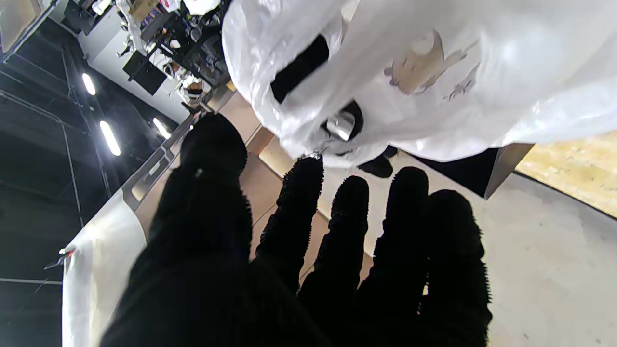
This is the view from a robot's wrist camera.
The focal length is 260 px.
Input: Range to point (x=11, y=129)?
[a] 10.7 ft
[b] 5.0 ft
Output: a
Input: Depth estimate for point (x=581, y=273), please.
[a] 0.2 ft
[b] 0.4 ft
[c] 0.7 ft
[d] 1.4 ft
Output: d
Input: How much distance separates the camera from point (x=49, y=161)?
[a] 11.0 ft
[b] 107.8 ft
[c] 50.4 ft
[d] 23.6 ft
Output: a
